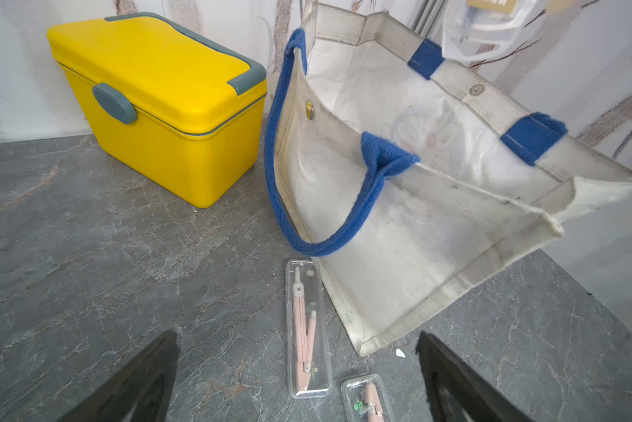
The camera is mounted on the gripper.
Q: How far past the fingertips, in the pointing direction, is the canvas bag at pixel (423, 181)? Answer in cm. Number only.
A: 7
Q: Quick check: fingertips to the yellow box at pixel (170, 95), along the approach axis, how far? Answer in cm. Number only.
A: 19
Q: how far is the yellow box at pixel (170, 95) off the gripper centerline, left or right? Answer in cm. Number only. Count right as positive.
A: -13
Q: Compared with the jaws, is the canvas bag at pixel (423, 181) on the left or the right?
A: right
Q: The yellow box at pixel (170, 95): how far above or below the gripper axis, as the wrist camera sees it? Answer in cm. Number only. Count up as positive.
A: +7
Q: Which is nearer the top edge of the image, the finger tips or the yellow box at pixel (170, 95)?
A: the yellow box at pixel (170, 95)
